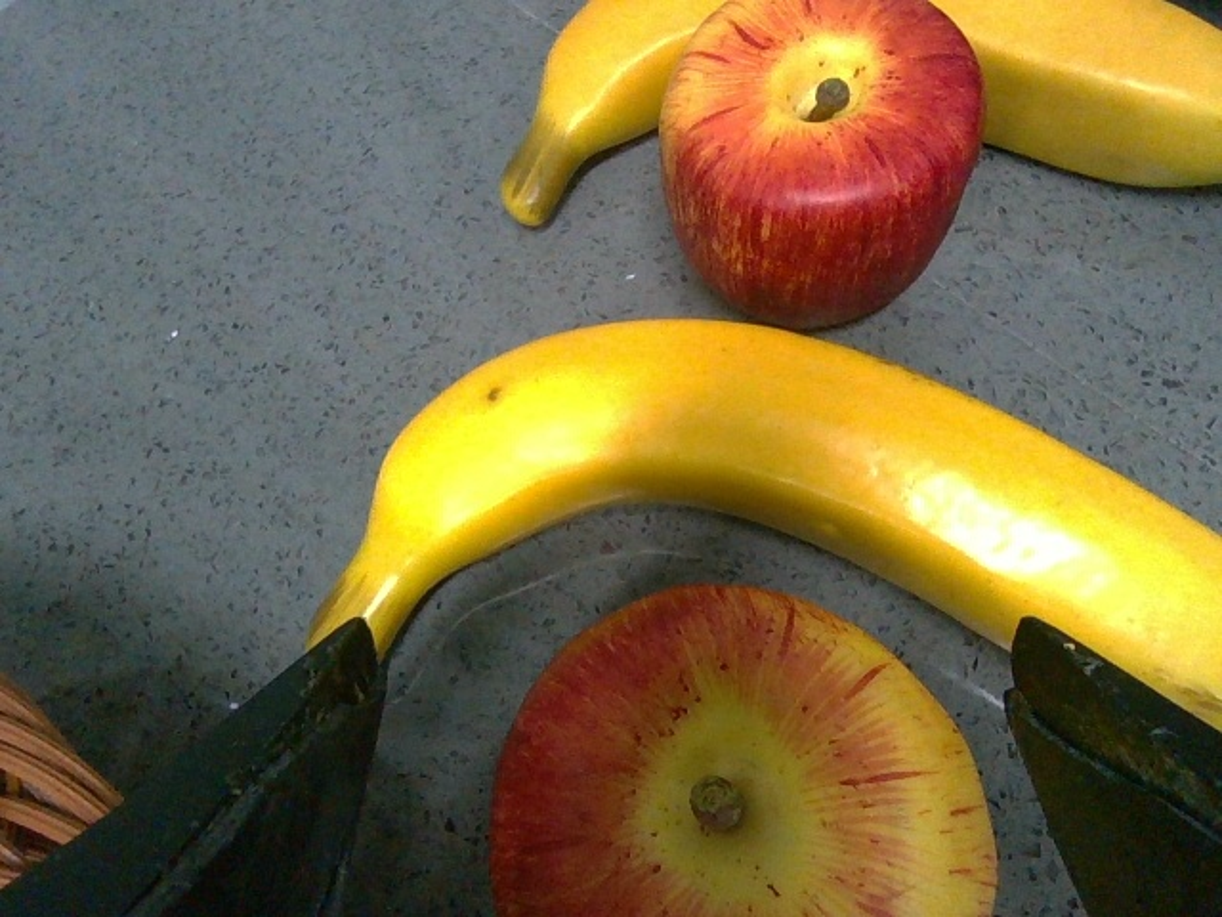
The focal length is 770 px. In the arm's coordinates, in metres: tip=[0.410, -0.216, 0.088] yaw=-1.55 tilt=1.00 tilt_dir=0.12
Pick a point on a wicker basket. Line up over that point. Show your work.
Wicker basket: pixel (52, 793)
Going straight down, the gripper lands at: (682, 647)
Offset right in the picture ≈ -0.087 m
Offset up in the picture ≈ -0.020 m
Picture right, in the arm's axes = (cos(yaw), sin(yaw)) = (cos(-1.55), sin(-1.55)) = (0.021, -1.000)
Picture up, in the arm's axes = (-sin(yaw), cos(yaw)) = (1.000, 0.021)
Move = offset right × picture right + offset up × picture up = -0.087 × (0.021, -1.000) + (-0.020) × (1.000, 0.021) = (-0.022, 0.087) m
New position = tip + move = (0.410, -0.216) + (-0.022, 0.087) = (0.388, -0.129) m
Length of the move = √((-0.022)² + 0.087²) = 0.090 m
Lined up before moving (within 0.02 m)? 0.090 ≥ 0.02, so no
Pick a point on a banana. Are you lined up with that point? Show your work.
Banana: pixel (799, 434)
Going straight down, the gripper lands at: (682, 647)
Offset right in the picture ≈ 0.022 m
Offset up in the picture ≈ 0.046 m
Picture right, in the arm's axes = (cos(yaw), sin(yaw)) = (cos(-1.55), sin(-1.55)) = (0.021, -1.000)
Picture up, in the arm's axes = (-sin(yaw), cos(yaw)) = (1.000, 0.021)
Move = offset right × picture right + offset up × picture up = 0.022 × (0.021, -1.000) + 0.046 × (1.000, 0.021) = (0.046, -0.021) m
New position = tip + move = (0.410, -0.216) + (0.046, -0.021) = (0.456, -0.237) m
Length of the move = √(0.046² + (-0.021)²) = 0.051 m
Lined up (within 0.02 m)? 0.051 ≥ 0.02, so no
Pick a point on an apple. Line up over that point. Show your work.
Apple: pixel (722, 753)
Going straight down, the gripper lands at: (682, 647)
Offset right in the picture ≈ 0.005 m
Offset up in the picture ≈ -0.014 m
Picture right, in the arm's axes = (cos(yaw), sin(yaw)) = (cos(-1.55), sin(-1.55)) = (0.021, -1.000)
Picture up, in the arm's axes = (-sin(yaw), cos(yaw)) = (1.000, 0.021)
Move = offset right × picture right + offset up × picture up = 0.005 × (0.021, -1.000) + (-0.014) × (1.000, 0.021) = (-0.014, -0.005) m
New position = tip + move = (0.410, -0.216) + (-0.014, -0.005) = (0.396, -0.221) m
Length of the move = √((-0.014)² + (-0.005)²) = 0.015 m
Lined up before moving (within 0.02 m)? 0.015 < 0.02, so yes
